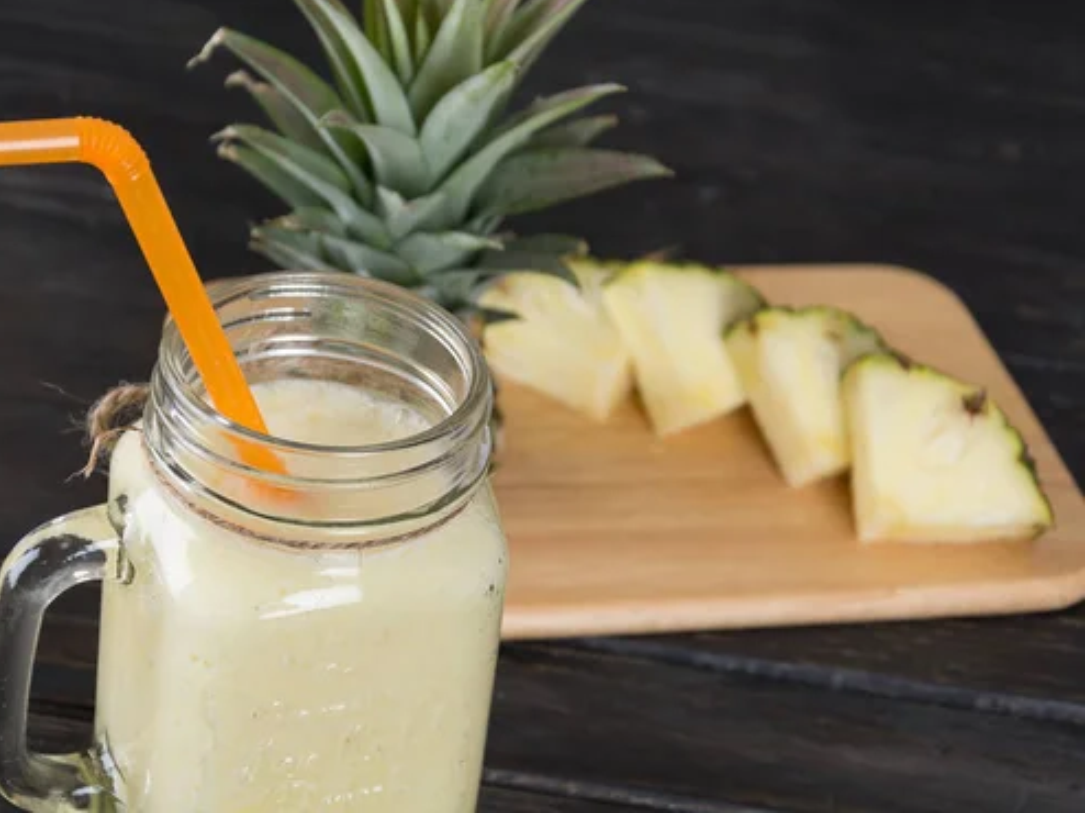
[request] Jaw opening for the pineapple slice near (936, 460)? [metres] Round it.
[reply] Best guess: 0.05 metres.
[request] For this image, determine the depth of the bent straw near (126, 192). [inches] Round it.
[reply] It's about 22 inches away.
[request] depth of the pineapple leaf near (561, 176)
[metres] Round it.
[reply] It's roughly 0.76 metres from the lens.
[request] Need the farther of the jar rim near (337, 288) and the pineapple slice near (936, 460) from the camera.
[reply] The pineapple slice is the farther one.
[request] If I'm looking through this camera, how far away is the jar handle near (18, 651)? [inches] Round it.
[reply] About 23 inches from the camera.
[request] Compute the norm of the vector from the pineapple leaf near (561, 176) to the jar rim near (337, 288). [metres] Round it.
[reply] 0.18 metres
